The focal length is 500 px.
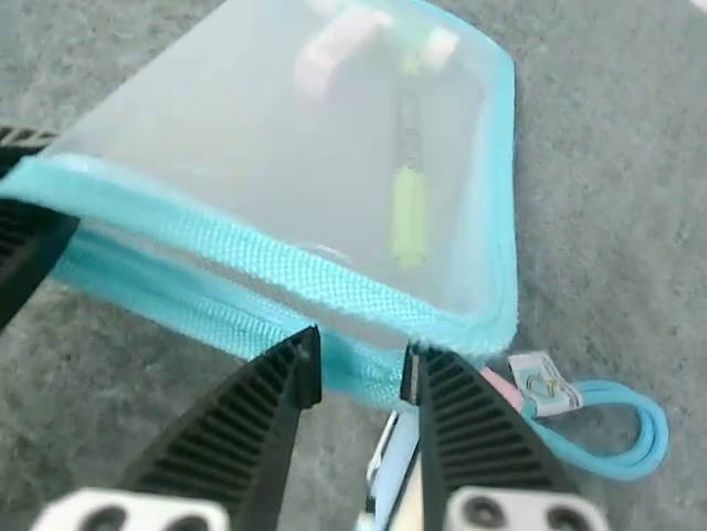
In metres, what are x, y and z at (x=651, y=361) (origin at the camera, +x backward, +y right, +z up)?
(-0.239, 0.137, -0.046)

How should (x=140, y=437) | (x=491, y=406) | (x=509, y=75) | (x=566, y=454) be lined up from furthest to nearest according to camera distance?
(x=509, y=75) → (x=566, y=454) → (x=140, y=437) → (x=491, y=406)

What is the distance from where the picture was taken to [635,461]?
8.83 inches

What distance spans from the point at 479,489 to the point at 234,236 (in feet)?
0.241

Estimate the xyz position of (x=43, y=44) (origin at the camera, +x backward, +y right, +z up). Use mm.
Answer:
(-232, -150, 103)

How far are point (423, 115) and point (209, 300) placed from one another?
0.414 ft

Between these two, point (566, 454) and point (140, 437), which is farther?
point (566, 454)

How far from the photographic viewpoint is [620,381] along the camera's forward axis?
23.5 centimetres

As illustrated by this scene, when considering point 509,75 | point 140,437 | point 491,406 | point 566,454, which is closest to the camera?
point 491,406

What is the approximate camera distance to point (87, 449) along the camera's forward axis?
0.193 m

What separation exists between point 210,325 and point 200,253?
3.4cm

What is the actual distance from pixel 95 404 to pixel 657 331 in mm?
255

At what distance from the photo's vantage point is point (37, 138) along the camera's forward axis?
0.132m

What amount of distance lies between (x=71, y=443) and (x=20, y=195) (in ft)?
0.404

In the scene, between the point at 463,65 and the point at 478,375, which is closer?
the point at 478,375

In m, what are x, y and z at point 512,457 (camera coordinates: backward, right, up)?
(-0.086, 0.025, -0.033)

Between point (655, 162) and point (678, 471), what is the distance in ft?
0.515

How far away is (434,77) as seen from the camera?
8.88 inches

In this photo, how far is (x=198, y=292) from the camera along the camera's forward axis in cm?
14.0

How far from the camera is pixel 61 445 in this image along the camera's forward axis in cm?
19.2

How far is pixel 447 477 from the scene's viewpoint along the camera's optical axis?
0.082m

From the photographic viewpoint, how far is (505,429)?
3.65 inches
